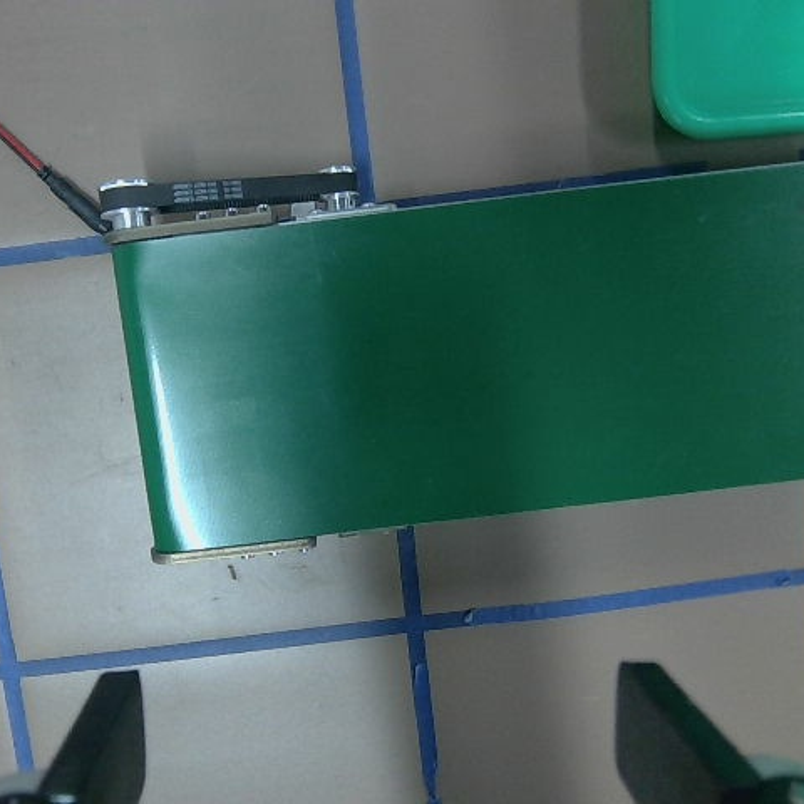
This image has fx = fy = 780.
Q1. In order to align with the black connector @ x=79, y=201, should the arm translate left or right?
A1. Left

Q2. In the wrist image, what vertical offset does the black connector @ x=79, y=201 have from the end effector's pointing axis?
A2. Up by 0.137 m

Q3. Suppose you drive the end effector forward by 0.13 m. Would you still come up short of the black connector @ x=79, y=201? True or false?
A3. True

